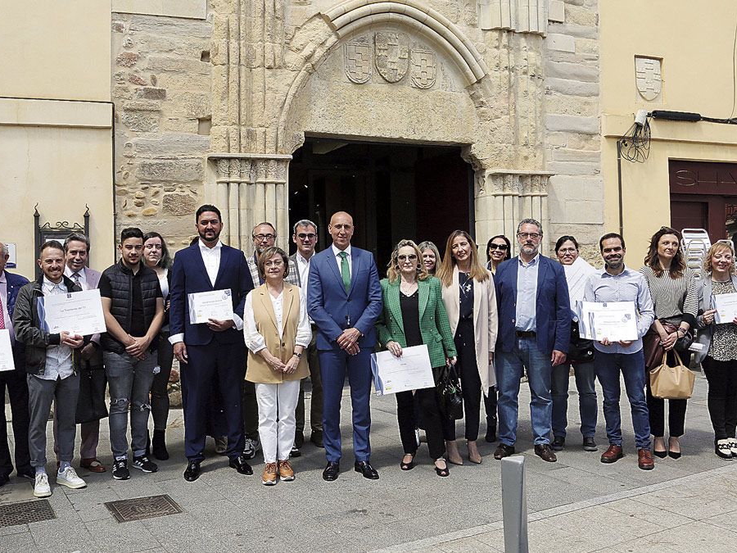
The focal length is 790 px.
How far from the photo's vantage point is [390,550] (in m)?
4.18

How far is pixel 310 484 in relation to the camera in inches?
218

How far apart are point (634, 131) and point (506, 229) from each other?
250cm

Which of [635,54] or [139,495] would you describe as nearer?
[139,495]

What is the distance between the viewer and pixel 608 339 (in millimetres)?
5953

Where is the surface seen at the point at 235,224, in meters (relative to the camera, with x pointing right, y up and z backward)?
(-1.44, 0.57, -8.46)

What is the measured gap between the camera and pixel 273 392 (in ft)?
18.7

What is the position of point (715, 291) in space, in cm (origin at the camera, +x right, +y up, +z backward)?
(272, -12, -633)

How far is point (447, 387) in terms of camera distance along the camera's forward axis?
19.5ft

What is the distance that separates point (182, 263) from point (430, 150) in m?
6.71

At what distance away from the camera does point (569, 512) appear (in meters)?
4.84

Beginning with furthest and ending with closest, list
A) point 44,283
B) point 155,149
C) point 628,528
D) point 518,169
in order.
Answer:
point 518,169, point 155,149, point 44,283, point 628,528

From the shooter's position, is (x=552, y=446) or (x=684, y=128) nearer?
(x=552, y=446)

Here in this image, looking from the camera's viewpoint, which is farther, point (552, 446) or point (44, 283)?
point (552, 446)

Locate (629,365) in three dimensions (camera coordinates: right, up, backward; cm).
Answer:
(198, -68, -610)

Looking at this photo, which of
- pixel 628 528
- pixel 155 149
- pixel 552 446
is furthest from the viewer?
pixel 155 149

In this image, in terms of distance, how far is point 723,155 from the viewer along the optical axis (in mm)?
11968

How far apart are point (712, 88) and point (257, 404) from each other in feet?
29.6

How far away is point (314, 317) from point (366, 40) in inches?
191

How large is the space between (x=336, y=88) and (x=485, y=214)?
2.55 meters

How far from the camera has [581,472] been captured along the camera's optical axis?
5931mm

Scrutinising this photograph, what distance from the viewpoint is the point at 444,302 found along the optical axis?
609 centimetres

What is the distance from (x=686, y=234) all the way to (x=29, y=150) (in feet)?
29.6
